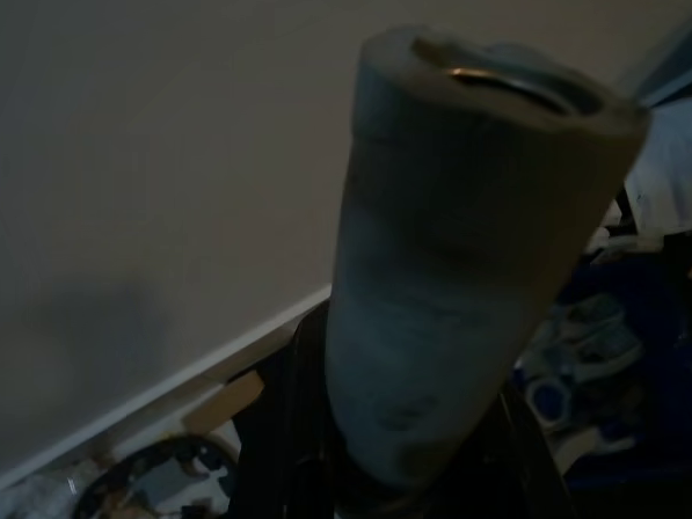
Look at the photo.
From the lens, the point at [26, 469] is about 608 millimetres away.
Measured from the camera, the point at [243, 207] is 387 millimetres away.
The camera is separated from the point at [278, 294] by 567 millimetres.
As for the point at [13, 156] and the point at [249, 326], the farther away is the point at [249, 326].
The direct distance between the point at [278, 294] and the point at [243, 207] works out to 199 millimetres.
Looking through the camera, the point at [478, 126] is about 46 millimetres away.
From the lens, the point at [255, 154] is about 341 millimetres away.
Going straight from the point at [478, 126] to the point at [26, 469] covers 758 millimetres.
